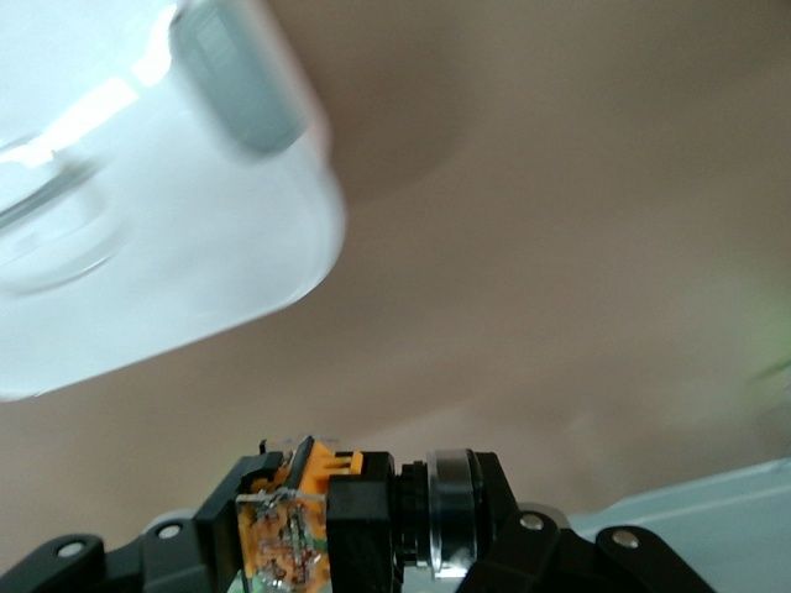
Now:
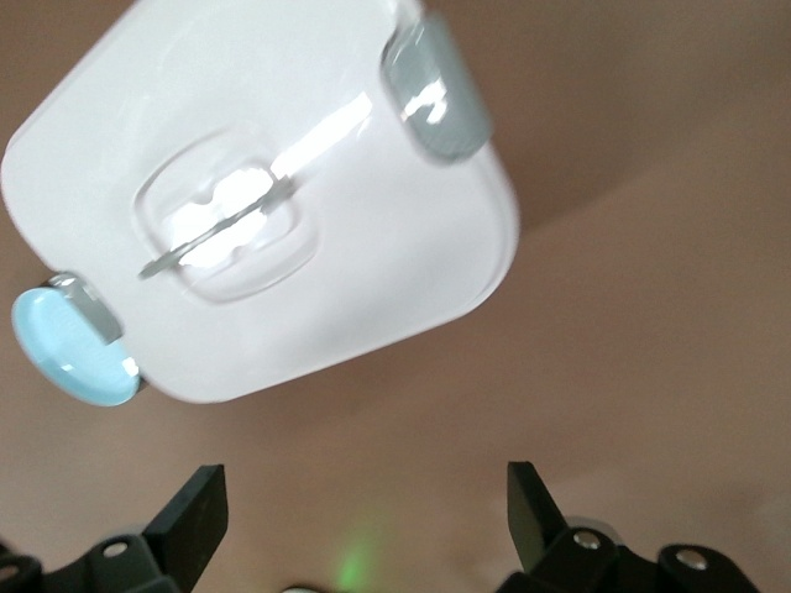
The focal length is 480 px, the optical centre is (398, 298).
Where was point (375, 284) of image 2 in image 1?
[196, 278]
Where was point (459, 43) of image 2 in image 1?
out of view
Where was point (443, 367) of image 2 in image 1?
[295, 329]
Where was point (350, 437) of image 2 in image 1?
[208, 400]
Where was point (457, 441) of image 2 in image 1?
[316, 395]
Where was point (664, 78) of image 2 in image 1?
[492, 53]
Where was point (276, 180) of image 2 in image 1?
[59, 167]
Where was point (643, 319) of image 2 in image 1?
[478, 280]
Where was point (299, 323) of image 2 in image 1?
[117, 317]
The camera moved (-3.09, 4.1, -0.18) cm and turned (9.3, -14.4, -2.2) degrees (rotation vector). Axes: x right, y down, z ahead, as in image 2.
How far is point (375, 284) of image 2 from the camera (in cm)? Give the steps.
In image 1: (196, 278)
Lens distortion: small
Corrected for the turn = (196, 278) rotated by (-9.3, 14.4, 2.2) degrees = (326, 350)
Disparity in y = 350 - 284 = 66 px
Pixels from centre = 350 - 298 = 52 px
Depth = (focal length * move down - pixels from centre * move ahead) / disparity = (480 * 4.1 - 52 * (-0.18)) / 66 = (1968 - (-9.36)) / 66 = 1977.36 / 66 = 30.0 cm
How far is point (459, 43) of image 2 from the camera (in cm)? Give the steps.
In image 1: out of view, so can't triangulate
Depth: about 35.9 cm
